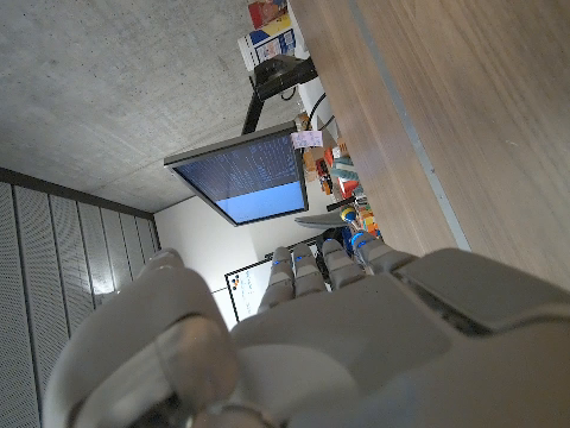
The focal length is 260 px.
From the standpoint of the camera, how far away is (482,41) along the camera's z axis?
0.180m

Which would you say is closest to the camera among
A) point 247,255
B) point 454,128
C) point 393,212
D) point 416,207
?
point 454,128

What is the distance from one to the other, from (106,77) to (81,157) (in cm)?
64.1

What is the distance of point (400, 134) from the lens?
1.077 feet

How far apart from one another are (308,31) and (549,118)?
548 millimetres

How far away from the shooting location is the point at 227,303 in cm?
220.3

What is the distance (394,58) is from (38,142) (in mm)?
1806

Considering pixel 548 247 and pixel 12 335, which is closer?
pixel 548 247

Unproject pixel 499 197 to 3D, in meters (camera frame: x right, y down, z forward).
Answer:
(0.150, -0.010, 0.208)

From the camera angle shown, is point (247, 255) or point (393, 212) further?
point (247, 255)

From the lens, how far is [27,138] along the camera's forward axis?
1271 mm

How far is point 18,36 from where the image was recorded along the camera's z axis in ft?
2.897

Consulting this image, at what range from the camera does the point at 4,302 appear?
1.198 m

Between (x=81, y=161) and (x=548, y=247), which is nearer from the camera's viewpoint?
(x=548, y=247)

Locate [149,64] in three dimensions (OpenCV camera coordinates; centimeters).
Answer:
(-63.1, -62.9, 117.5)

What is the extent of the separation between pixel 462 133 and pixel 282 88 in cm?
56.4

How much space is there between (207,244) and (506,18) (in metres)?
2.591

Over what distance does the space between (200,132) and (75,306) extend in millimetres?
1338

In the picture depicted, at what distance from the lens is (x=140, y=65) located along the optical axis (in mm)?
1164

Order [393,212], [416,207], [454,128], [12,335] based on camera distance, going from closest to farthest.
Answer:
[454,128] → [416,207] → [393,212] → [12,335]

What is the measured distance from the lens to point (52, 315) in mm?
1409

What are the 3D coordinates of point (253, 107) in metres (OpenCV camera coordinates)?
(-0.110, -0.321, 0.879)

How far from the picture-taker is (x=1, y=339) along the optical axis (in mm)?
1143
